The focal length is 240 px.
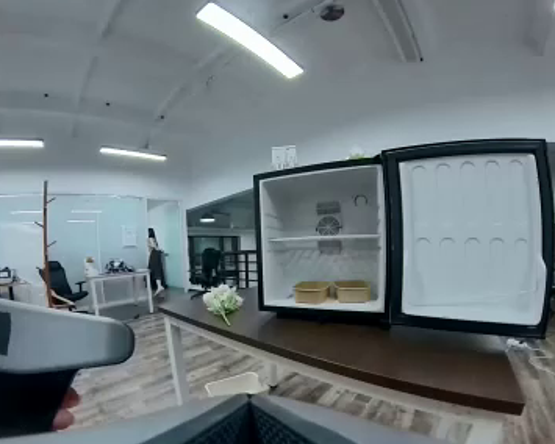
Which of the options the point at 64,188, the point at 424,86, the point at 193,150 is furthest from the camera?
the point at 193,150

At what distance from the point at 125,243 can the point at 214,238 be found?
6.550 ft

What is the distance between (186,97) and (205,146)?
1.209 m

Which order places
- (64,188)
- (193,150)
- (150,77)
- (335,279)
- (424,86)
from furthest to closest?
(193,150)
(64,188)
(150,77)
(424,86)
(335,279)

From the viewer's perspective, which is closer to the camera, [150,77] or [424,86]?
[424,86]

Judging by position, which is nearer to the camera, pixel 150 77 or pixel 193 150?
pixel 150 77

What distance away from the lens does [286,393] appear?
1340 millimetres

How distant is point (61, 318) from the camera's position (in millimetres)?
77

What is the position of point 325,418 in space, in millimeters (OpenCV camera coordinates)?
(21, 76, 72)

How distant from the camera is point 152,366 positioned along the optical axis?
1.691 meters

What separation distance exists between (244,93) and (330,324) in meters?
4.263

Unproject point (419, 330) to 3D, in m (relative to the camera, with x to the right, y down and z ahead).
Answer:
(0.409, 0.283, 0.567)

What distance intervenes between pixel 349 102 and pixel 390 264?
3300 millimetres

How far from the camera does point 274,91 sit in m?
3.907

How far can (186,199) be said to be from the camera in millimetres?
5513

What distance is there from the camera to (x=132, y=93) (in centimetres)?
346.1

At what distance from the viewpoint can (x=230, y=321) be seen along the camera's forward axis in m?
0.723

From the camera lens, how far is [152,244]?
455.2 cm

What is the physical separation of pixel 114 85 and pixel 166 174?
249.8 cm

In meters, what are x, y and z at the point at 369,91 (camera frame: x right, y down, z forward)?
(1.244, -1.807, 3.097)

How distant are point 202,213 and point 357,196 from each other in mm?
5051

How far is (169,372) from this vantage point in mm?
1603

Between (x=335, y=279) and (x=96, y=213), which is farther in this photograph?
(x=96, y=213)
